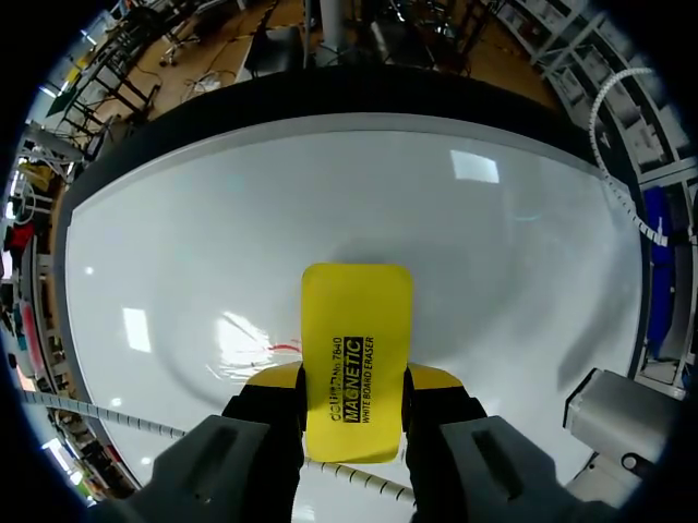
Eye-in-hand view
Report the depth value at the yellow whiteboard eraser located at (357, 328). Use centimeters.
9.0 centimeters
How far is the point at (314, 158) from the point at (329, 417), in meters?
0.142 meters
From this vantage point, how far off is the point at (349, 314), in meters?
0.091 meters
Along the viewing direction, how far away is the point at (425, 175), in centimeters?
13.0 centimeters
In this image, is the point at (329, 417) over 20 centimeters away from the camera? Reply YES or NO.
NO
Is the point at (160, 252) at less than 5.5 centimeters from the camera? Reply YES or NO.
NO
